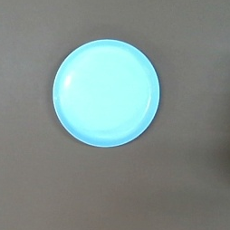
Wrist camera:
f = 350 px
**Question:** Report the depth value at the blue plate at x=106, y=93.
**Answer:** 62.4 centimeters.

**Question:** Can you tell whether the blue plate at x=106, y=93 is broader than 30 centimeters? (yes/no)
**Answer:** No.

